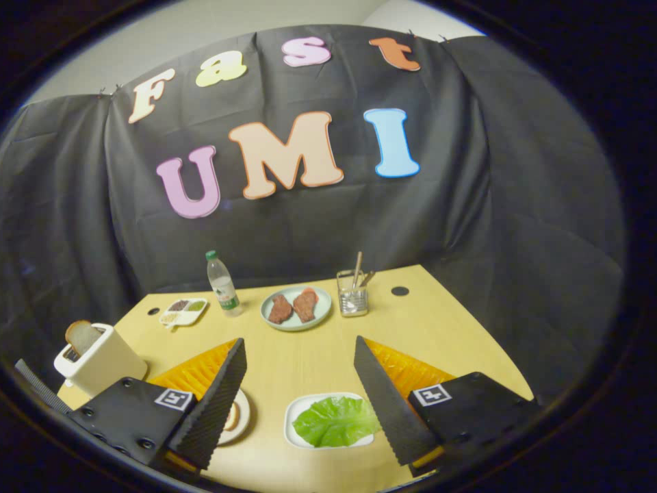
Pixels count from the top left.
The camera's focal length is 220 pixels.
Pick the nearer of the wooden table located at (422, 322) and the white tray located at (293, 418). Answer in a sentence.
The white tray is nearer.
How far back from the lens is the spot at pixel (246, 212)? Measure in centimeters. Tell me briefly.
Around 76.6 cm.
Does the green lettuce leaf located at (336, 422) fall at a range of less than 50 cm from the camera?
Yes.
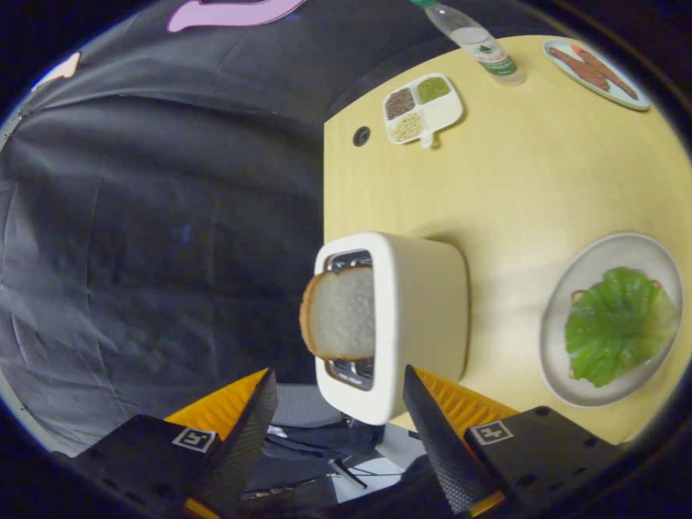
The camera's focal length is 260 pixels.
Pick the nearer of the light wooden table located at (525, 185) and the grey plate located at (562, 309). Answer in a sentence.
The grey plate is nearer.
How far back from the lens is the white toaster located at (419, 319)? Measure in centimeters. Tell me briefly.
Around 22.1 cm.
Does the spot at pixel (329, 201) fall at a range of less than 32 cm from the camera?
No.
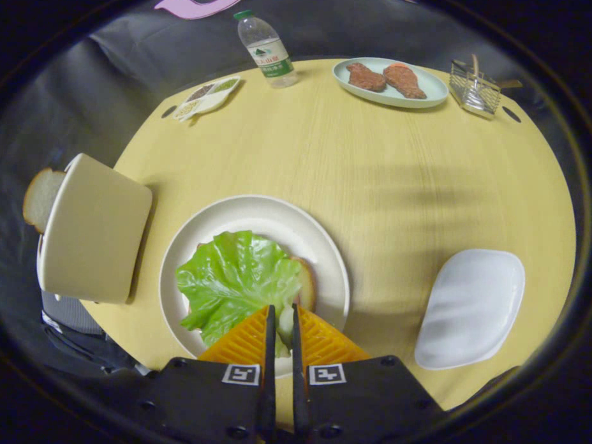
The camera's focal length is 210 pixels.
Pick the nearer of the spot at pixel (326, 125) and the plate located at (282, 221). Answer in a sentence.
The plate located at (282, 221) is nearer.
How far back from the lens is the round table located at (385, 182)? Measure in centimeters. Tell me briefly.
Around 21.5 cm.
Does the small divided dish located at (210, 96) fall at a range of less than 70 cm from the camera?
Yes.
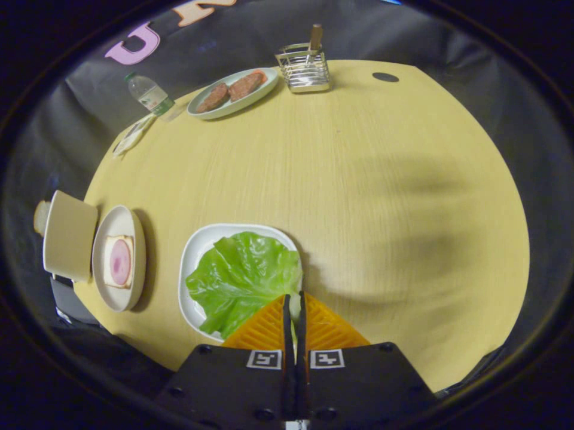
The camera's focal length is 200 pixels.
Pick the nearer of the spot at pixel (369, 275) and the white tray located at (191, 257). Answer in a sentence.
The spot at pixel (369, 275) is nearer.
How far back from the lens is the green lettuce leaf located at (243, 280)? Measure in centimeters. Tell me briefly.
Around 16.7 cm.
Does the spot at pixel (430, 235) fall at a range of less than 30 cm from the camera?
Yes.
